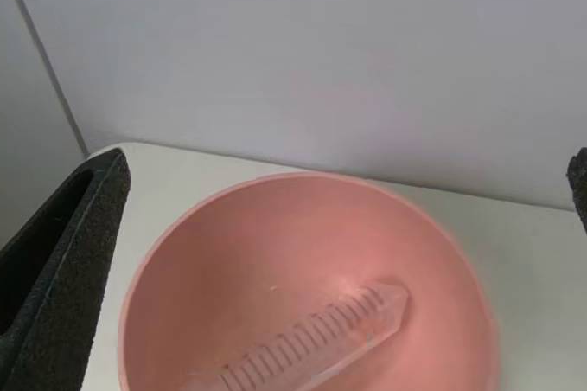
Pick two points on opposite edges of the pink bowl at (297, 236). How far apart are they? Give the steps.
True size ≈ 14.7 cm
Edge pixels: (120, 328), (495, 326)
Apparent size = √((495 - 120)² + (328 - 326)²) = 375 px
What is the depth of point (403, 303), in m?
0.27
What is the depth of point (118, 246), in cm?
33.8
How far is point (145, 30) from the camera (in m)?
0.30
